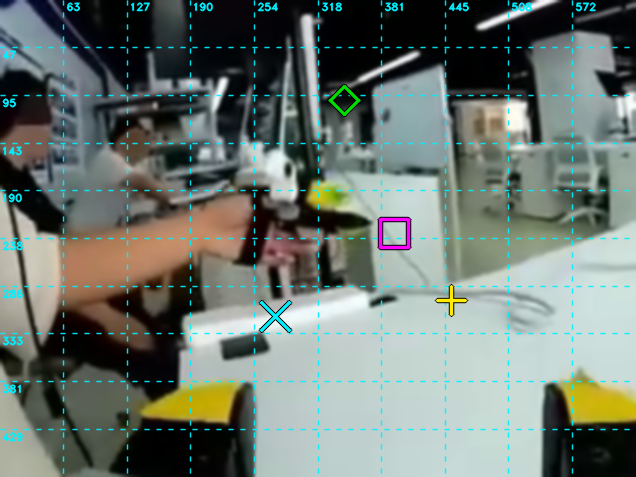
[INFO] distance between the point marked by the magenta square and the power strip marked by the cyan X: 1603 millimetres
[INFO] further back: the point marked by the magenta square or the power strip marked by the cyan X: the point marked by the magenta square
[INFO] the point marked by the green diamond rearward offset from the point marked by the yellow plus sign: 5078 millimetres
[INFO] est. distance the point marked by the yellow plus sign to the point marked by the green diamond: 5440 millimetres
